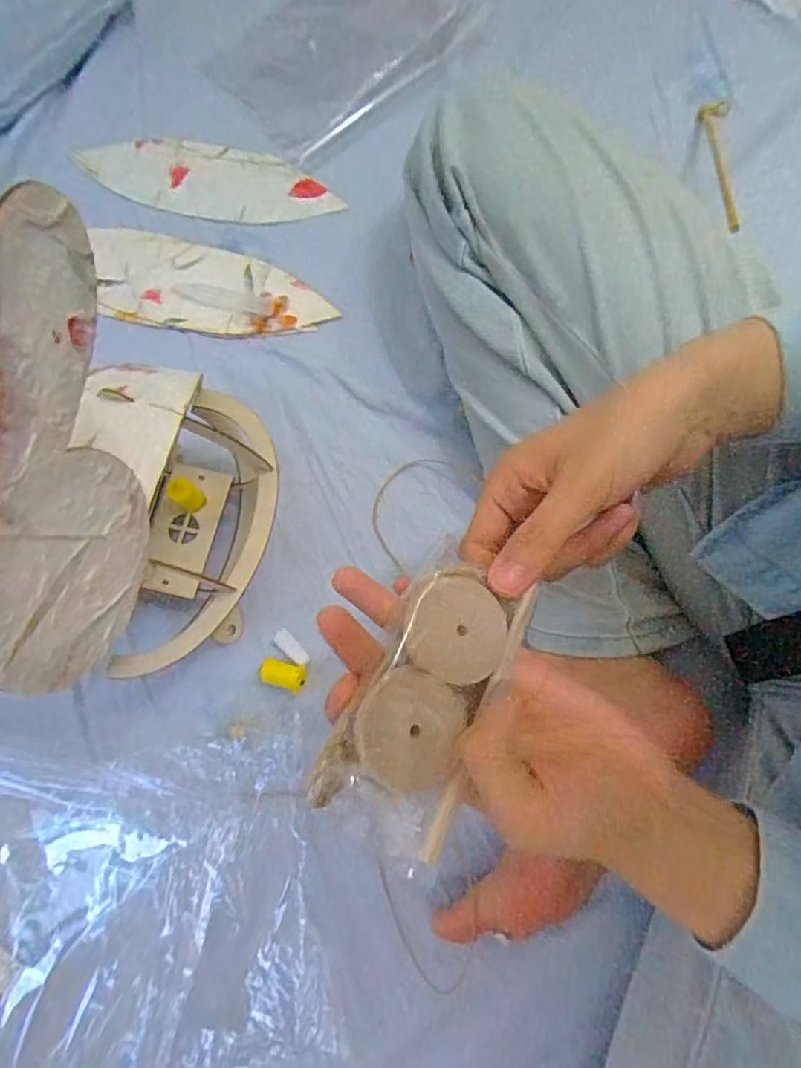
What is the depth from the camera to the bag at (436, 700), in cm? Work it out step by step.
Opposite edges: (484, 581), (382, 850)
Real span parallel to the image plane ≈ 11.9 cm
Span in the image = sqrt((484 - 382)^2 + (850 - 581)^2) = 288 px
Focal length ≈ 580 px
Depth = focal length * real span / span in the image = 580 * 11.9 / 288 = 24.0 cm
